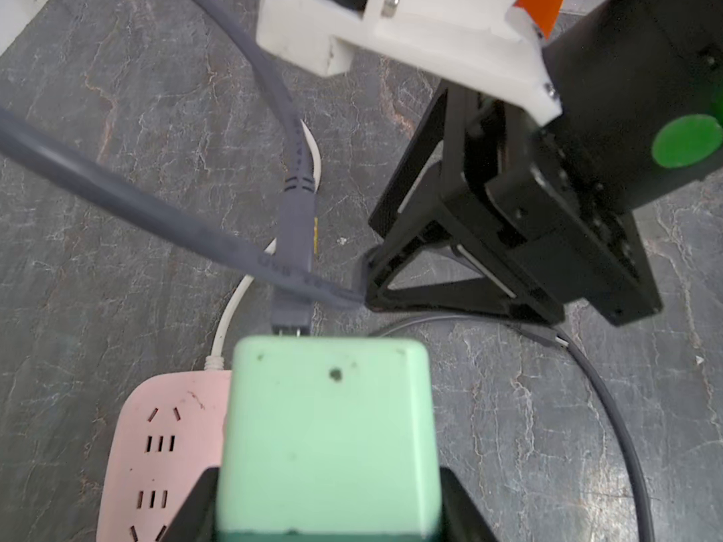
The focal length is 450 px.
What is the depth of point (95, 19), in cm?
47.8
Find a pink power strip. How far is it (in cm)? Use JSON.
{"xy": [169, 435], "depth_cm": 24.4}
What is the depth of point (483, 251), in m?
0.141
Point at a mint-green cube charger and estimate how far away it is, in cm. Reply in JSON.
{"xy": [329, 464], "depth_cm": 7.5}
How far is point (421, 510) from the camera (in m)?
0.073
